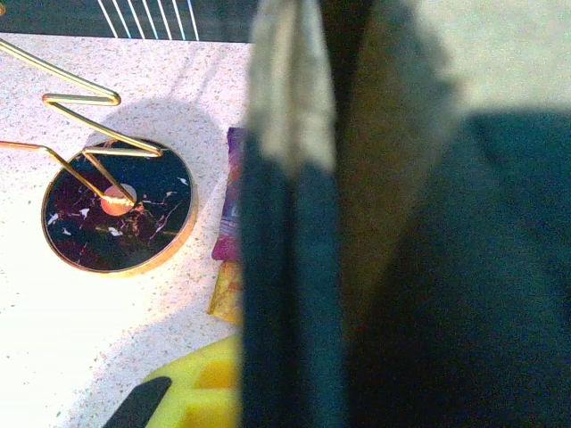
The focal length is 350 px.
(1) distance from the surface at (103, 54) to the surface at (213, 278)? Roughly is fine. Tell me briefly.
Solution: Roughly 34cm in a straight line.
(2) What's the camera's distance to the surface at (195, 189)? Roughly is fine. Tell me briefly.
Solution: About 38cm from the camera.
(3) Would you say the surface at (103, 54) or the surface at (189, 274) is farther from the camera? Tell me briefly.
Solution: That's the surface at (103, 54).
(4) In terms of distance to the camera, which is greater: the surface at (99, 378) or the surface at (13, 78)? Tell me briefly.
Solution: Looks like the surface at (13, 78).
(5) What is the Euclidean distance between the surface at (13, 78) and the surface at (189, 274)? Roughly is fine. Tell me briefly.
Solution: Around 35cm, point to point.
(6) distance camera the surface at (67, 166)
Roughly is fine. Tell me briefly.
Solution: Approximately 29cm.
(7) What distance is the surface at (213, 278) from the camera at? Roughly is fine. Tell me briefly.
Solution: I'd say 35cm.
